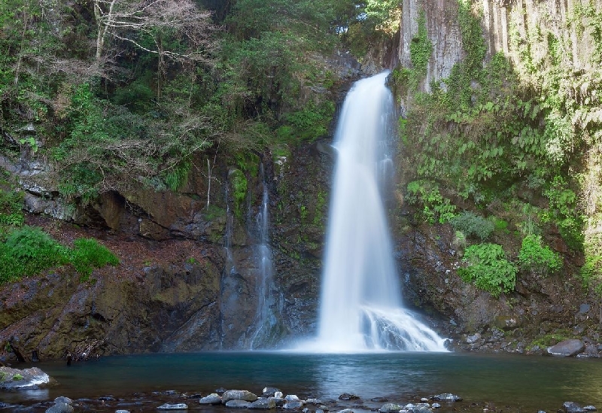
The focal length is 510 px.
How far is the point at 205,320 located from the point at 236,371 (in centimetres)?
577

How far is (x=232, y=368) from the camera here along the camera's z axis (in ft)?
39.7

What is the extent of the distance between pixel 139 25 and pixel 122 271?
9.94 m

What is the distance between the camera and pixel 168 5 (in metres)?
20.0

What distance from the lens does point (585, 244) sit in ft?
60.8

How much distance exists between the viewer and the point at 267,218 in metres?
19.8

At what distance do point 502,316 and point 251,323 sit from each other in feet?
28.0

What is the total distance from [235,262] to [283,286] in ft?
6.46

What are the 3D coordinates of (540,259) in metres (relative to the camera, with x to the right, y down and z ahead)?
(8.49, 1.89, 17.91)

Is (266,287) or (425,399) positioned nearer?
(425,399)

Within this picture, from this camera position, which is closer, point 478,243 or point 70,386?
point 70,386

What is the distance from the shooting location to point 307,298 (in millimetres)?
18516

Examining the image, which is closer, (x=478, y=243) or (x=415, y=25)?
(x=478, y=243)

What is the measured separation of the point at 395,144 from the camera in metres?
22.0

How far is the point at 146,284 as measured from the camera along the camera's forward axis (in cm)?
1609

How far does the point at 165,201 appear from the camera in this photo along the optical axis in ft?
60.0

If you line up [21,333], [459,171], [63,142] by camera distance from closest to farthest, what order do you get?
1. [21,333]
2. [63,142]
3. [459,171]

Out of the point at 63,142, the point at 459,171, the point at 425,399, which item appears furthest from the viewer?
the point at 459,171

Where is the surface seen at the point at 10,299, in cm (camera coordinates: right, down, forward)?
(-753, 242, 1313)

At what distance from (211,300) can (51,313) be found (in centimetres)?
527

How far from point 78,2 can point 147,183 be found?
372 inches

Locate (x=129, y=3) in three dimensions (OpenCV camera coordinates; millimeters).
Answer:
(-6895, -8148, 20281)

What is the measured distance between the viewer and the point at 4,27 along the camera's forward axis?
17.8 metres
